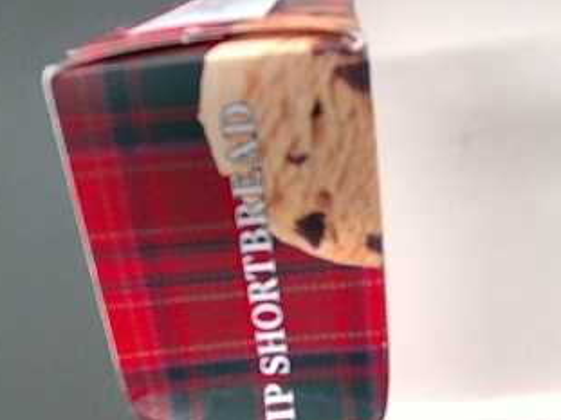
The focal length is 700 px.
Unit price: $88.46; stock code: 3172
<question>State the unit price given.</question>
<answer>$88.46</answer>
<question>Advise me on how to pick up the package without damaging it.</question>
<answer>Grip its sides gently to avoid crushing it.</answer>
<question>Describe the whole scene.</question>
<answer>A red and dark green tartan box is seen close up, with a picture of a pale biscuit with dark chips and the word "SHORTBREAD" running up its side. The area to the left is plain grey, and a plain off-white surface fills the right.</answer>
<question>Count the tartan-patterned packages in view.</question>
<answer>One</answer>
<question>Where along the depth axis is the box seen at <244, 319>, counting from the camera?</question>
<answer>10.3 cm</answer>
<question>Along the viewing direction, how far away is point <177, 191>?</question>
<answer>9.7 cm</answer>
<question>Distance of the box seen at <244, 319> relative to point <450, 143>?</question>
<answer>21.6 cm</answer>
